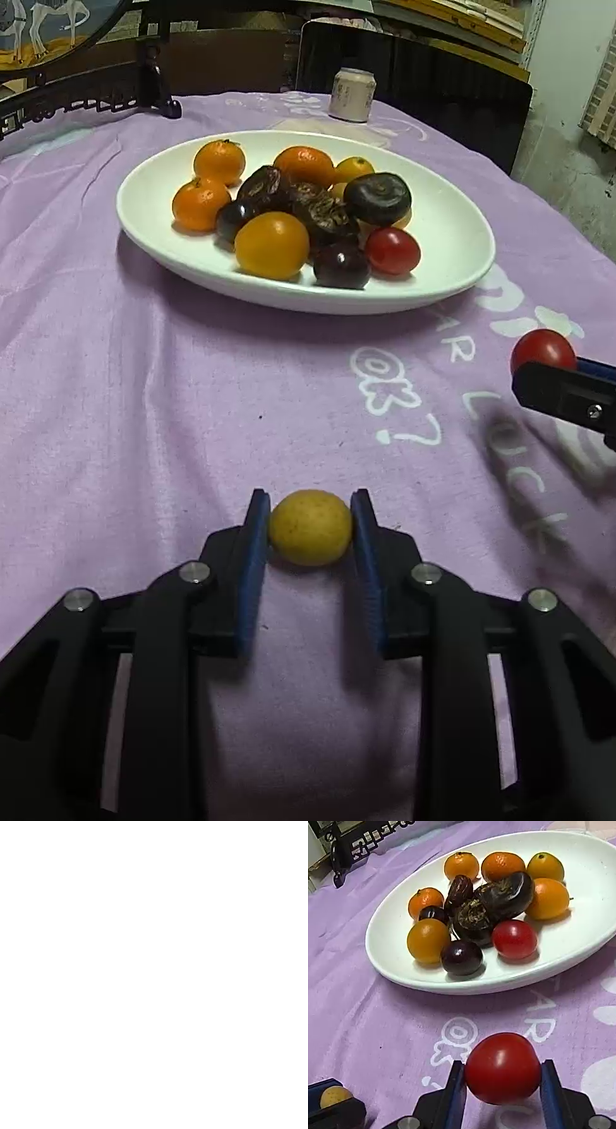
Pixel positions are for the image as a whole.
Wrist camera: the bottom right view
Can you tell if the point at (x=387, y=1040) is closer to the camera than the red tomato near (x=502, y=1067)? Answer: No
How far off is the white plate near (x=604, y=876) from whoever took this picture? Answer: Roughly 24.3 cm
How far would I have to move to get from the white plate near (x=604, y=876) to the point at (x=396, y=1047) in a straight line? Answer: Roughly 23.7 cm
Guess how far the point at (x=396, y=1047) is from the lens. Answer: Roughly 20.3 cm
